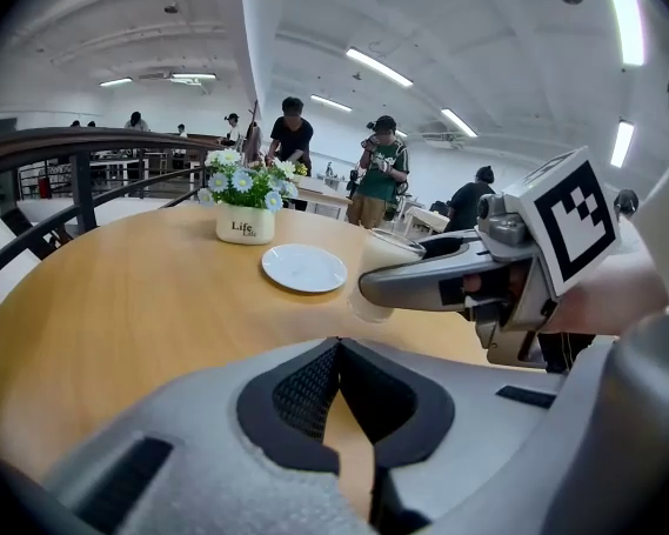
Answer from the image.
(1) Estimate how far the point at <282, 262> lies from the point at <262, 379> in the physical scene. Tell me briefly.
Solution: That's roughly 9.9 inches.
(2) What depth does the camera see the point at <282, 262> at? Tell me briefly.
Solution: 11.9 inches, roughly.
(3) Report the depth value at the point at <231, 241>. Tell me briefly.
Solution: Around 12.9 inches.
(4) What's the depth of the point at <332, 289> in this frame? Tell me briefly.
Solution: It's about 11.1 inches away.
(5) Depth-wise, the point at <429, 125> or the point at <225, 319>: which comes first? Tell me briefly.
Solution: The point at <225, 319>, by the look of it.
